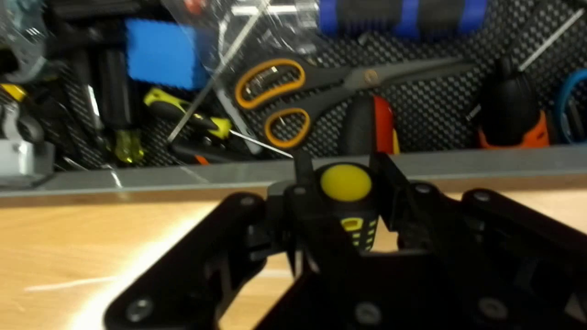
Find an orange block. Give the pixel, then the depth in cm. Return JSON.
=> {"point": null, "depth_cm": null}
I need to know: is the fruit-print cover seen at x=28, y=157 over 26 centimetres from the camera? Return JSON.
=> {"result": null}
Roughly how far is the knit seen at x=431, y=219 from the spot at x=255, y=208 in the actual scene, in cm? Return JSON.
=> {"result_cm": null}
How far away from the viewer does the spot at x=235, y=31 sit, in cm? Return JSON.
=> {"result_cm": 29.9}
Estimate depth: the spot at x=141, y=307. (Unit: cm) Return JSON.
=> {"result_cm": 7.5}
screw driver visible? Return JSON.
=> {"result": true}
